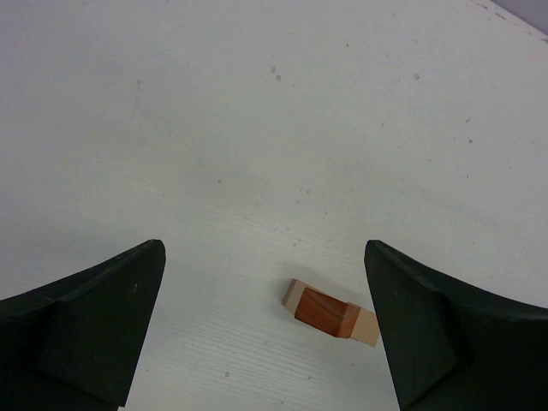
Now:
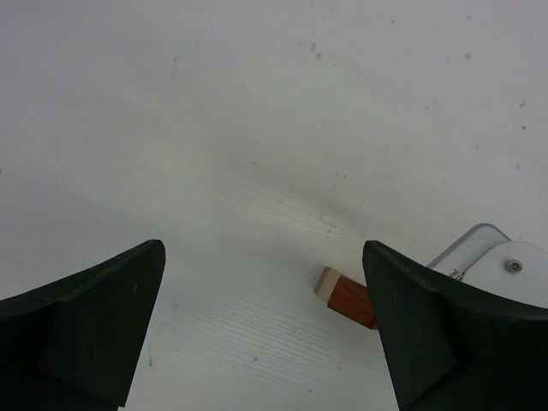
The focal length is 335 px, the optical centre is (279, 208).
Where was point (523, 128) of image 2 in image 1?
[470, 141]
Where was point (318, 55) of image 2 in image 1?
[278, 76]
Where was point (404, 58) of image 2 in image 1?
[359, 79]
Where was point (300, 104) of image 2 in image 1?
[262, 124]
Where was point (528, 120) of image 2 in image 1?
[474, 134]
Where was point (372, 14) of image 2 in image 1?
[327, 38]
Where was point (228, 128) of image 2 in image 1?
[192, 147]
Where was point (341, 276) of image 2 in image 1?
[306, 287]
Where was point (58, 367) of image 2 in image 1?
on the gripper
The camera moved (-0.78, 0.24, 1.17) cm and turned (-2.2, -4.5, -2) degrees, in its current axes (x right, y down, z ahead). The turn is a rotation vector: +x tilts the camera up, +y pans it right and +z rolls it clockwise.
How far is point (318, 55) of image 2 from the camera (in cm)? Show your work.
Same point in image 1: (278, 76)
Lens distortion: small
Corrected for the turn = (278, 76) rotated by (2.2, 4.5, 2) degrees = (309, 61)
Parallax in x = 309 − 318 = -9 px, too small to triangulate
Estimated depth ≈ 34.9 cm
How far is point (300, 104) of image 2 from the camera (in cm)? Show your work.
Same point in image 1: (262, 124)
Lens distortion: small
Corrected for the turn = (262, 124) rotated by (2.2, 4.5, 2) degrees = (291, 110)
Parallax in x = 291 − 300 = -9 px, too small to triangulate
Estimated depth ≈ 34.3 cm
